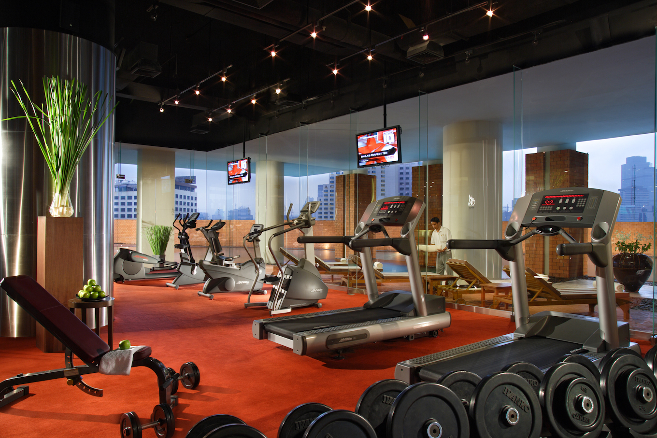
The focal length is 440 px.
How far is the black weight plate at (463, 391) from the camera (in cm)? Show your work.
Edges: (437, 380), (468, 409)
Actual size: about 19.0 cm
Size in pixels = sqrt((468 - 437)^2 + (409 - 380)^2) = 42 px
Depth = focal length * actual size / size in pixels = 440 * 19.0 / 42 = 199.0 cm
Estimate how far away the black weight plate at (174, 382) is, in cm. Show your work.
Edges: (169, 367), (173, 394)
Actual size: about 17.1 cm
Size in pixels = sqrt((173 - 169)^2 + (394 - 367)^2) = 27 px
Depth = focal length * actual size / size in pixels = 440 * 17.1 / 27 = 278.7 cm
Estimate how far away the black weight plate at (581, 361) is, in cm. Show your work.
Edges: (558, 359), (599, 380)
Actual size: about 22.7 cm
Size in pixels = sqrt((599 - 558)^2 + (380 - 359)^2) = 46 px
Depth = focal length * actual size / size in pixels = 440 * 22.7 / 46 = 217.1 cm
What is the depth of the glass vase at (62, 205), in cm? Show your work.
Edges: (67, 190), (67, 217)
Actual size: about 23.4 cm
Size in pixels = 217 - 190 = 27 px
Depth = focal length * actual size / size in pixels = 440 * 23.4 / 27 = 381.3 cm
